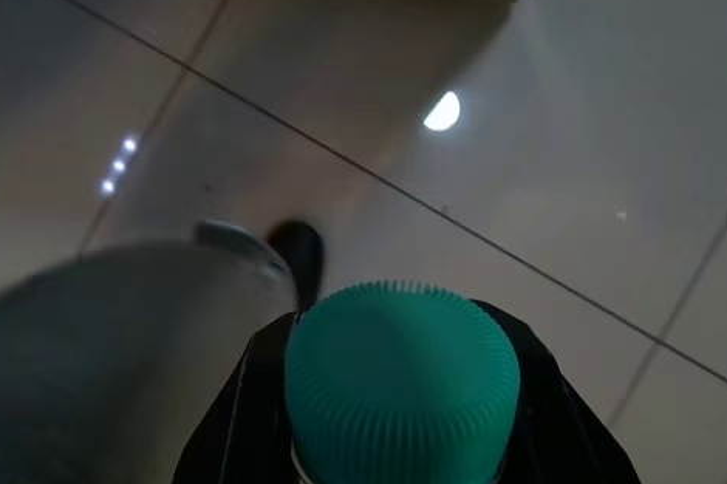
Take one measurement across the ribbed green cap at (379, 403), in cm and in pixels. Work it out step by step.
Real size ~ 2.7 cm
Opposite edges: (286, 403), (515, 403)
Apparent size = 515 - 286 = 229 px
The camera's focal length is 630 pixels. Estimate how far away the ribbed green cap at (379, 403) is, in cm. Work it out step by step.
Distance = focal length * real size / apparent size = 630 * 2.7 / 229 = 7.4 cm
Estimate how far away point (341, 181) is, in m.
0.657
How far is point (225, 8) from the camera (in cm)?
66.3
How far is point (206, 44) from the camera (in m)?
0.664
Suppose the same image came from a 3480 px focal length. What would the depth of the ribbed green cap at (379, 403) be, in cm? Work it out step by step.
Distance = focal length * real size / apparent size = 3480 * 2.7 / 229 = 41.0 cm
